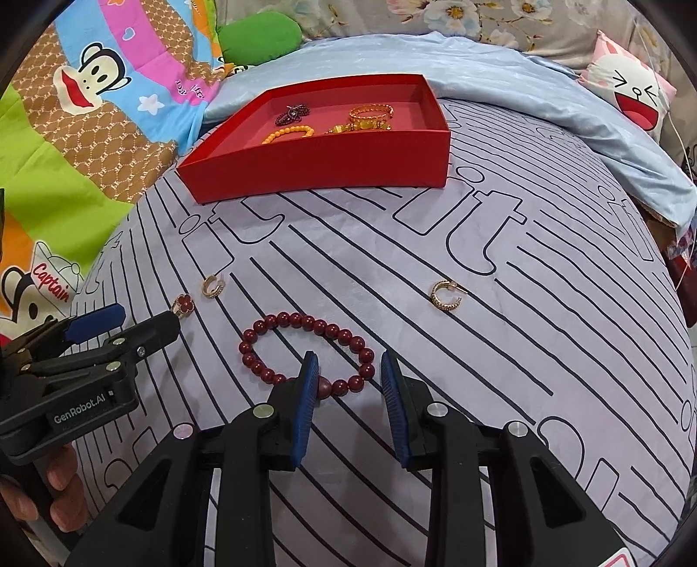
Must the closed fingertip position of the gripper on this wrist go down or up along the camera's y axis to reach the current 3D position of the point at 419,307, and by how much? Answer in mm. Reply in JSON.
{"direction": "up", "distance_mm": 29}

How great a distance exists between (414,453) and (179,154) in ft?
1.801

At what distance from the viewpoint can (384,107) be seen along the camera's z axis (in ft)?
0.987

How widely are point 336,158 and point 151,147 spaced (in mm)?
431

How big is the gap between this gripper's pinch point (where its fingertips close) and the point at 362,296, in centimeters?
4.4

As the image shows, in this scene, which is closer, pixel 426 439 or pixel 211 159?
pixel 426 439

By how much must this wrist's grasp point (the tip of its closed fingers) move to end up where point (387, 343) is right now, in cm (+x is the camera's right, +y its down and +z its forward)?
(1.9, -1.0, 0.9)

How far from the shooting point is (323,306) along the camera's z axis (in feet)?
0.512

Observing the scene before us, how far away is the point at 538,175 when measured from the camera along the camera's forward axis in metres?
0.198

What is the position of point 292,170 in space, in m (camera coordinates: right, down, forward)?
(-0.046, -0.099, 0.198)

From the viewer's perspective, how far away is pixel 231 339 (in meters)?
0.153

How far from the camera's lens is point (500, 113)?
28.9cm

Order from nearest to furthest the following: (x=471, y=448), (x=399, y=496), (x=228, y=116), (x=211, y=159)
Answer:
(x=471, y=448) → (x=399, y=496) → (x=211, y=159) → (x=228, y=116)

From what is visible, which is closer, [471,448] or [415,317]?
[471,448]

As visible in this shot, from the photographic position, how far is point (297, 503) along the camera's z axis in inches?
3.85

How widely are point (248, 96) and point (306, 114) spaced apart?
15.2 centimetres

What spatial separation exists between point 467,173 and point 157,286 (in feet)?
0.942

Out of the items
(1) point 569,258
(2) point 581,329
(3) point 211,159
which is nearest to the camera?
(2) point 581,329

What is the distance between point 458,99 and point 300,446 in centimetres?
46.7

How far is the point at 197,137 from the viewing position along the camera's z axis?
1.328 feet

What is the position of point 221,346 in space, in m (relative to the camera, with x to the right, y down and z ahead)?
(-0.079, 0.033, 0.151)

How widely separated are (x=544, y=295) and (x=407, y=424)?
4.97 inches

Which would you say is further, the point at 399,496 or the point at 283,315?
the point at 283,315

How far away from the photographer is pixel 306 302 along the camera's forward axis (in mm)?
159

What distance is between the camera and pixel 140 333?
108mm

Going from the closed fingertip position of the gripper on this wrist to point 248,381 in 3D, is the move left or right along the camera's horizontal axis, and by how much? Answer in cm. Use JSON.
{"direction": "left", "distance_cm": 5.7}

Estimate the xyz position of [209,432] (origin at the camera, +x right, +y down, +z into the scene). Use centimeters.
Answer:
(-4.4, 4.3, 6.7)
